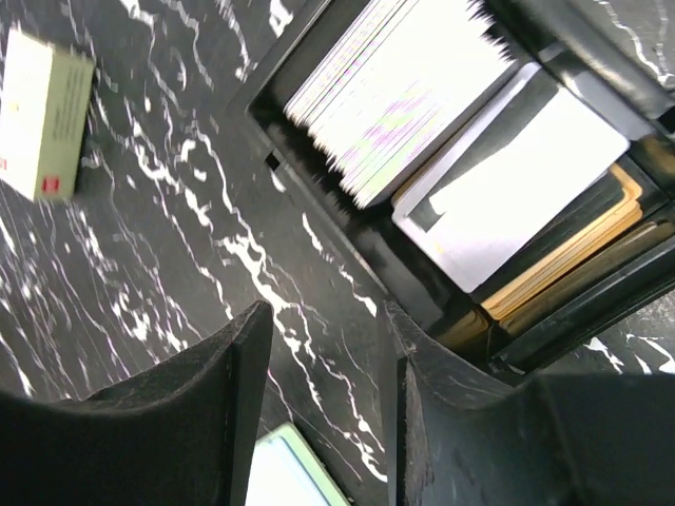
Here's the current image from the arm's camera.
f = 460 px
Operator: Can you tell how far pixel x=232, y=146 is from the camera? (Unit: cm) Reply in plain English.
Robot: Looking through the camera, pixel x=232, y=146 is about 30 centimeters away.
Operator: How far is pixel x=319, y=170 located from pixel x=232, y=146? (Unit: cm) Reply in plain English.
Robot: Taking depth into account, pixel x=319, y=170 and pixel x=232, y=146 are 12 centimeters apart.
Operator: How far is pixel x=135, y=323 from pixel x=278, y=51? (Unit: cm) Reply in plain English.
Robot: The Euclidean distance from pixel x=135, y=323 to pixel x=278, y=51 measures 27 centimeters.
Operator: camera to pixel x=608, y=441 distance pls
(Unit: cm) Reply in plain English.
Robot: Pixel x=608, y=441 sits 3 centimeters from the camera.
Operator: I'm wondering how far pixel x=543, y=201 is from pixel x=543, y=118. (Unit: cm) Reply in plain English.
Robot: Measured in 3D, the distance from pixel x=543, y=118 to pixel x=543, y=201 is 3 centimeters.
Operator: Ranking pixel x=135, y=323 and pixel x=278, y=51 by distance from the camera, which comes out farther? Reply in plain English.
Robot: Of pixel x=135, y=323 and pixel x=278, y=51, the more remote from the camera is pixel x=135, y=323.
Operator: camera to pixel x=543, y=201 distance pls
(Unit: cm) Reply in plain English.
Robot: From the lens, pixel x=543, y=201 is about 19 centimeters away.
Operator: Is pixel x=319, y=170 more than 30 centimeters from where the picture was taken?
Robot: no
